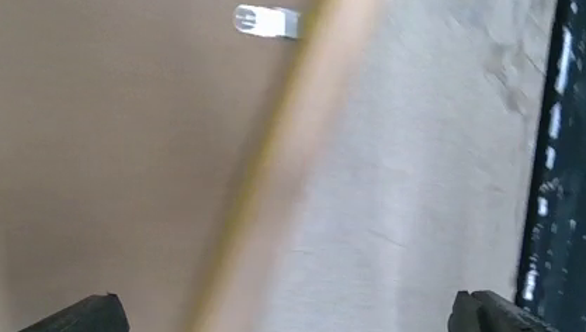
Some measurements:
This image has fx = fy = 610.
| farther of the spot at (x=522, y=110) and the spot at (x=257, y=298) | spot at (x=522, y=110) |
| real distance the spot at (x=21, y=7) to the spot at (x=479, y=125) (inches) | 6.2 |
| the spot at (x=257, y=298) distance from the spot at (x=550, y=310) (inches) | 5.7 |
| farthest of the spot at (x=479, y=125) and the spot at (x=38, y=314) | spot at (x=479, y=125) |
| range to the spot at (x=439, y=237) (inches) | 9.0 |
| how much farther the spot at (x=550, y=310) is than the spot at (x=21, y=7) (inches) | 4.3 |
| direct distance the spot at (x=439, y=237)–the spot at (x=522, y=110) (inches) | 2.3 |
